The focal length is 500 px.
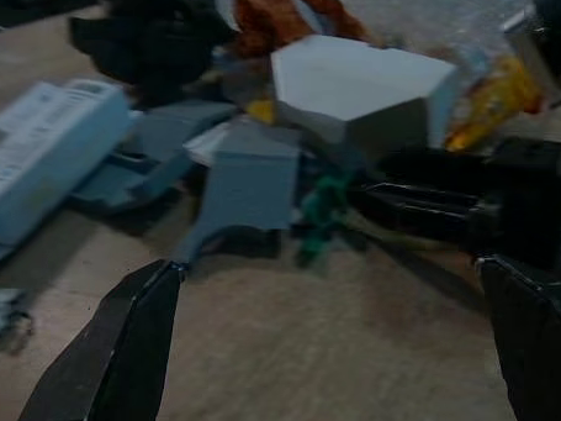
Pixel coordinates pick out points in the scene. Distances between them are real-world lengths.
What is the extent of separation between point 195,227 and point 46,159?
0.260ft

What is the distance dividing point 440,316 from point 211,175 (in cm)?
13.1

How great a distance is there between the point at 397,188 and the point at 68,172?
16.7cm

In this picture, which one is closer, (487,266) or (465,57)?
(487,266)

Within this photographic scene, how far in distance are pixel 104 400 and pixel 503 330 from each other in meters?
0.071

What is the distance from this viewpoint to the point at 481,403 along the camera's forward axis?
0.184 meters

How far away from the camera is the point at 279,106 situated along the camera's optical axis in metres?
0.295

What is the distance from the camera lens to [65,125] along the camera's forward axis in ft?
0.868

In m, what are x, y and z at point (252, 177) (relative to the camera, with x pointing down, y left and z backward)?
(-0.017, 0.014, -0.262)

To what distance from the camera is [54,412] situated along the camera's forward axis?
64 mm

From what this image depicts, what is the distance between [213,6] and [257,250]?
0.212 meters

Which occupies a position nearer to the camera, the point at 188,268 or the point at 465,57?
the point at 188,268

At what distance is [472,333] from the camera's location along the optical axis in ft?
0.685

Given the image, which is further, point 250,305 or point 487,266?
point 250,305

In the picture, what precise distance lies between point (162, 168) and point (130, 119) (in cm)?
6.0

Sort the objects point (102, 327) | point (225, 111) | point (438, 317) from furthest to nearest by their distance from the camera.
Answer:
1. point (225, 111)
2. point (438, 317)
3. point (102, 327)

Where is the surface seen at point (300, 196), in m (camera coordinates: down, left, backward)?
(-0.007, -0.011, -0.271)

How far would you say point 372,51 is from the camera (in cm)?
31.1

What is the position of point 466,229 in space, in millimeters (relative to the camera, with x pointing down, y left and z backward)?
(8, -83, -223)

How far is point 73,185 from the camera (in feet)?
0.872

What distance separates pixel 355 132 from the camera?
277 mm

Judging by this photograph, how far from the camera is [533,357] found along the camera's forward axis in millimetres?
83

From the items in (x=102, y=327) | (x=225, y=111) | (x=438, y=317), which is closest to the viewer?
(x=102, y=327)
